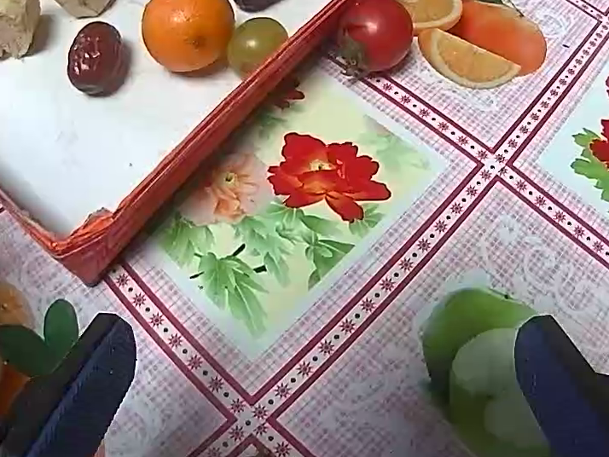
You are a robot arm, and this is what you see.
Moving the stray tomato at pixel column 374, row 32 over to the red tray at pixel column 240, row 112 requires a horizontal shift in the frame to the left.
Vertical direction of the stray tomato at pixel column 374, row 32 from the red tray at pixel column 240, row 112 in the frame: up
